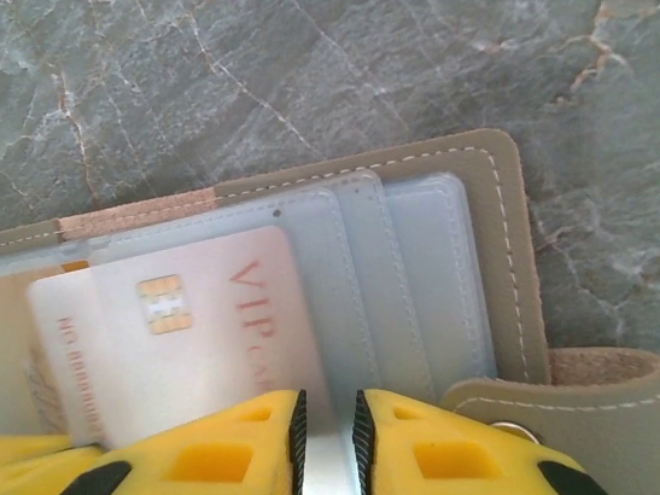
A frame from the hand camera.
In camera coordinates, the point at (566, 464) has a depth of 63 mm.
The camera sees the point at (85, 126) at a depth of 107 mm.
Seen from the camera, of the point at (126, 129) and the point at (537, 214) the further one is the point at (126, 129).
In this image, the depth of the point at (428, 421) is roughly 76 mm.
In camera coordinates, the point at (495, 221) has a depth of 82 mm.
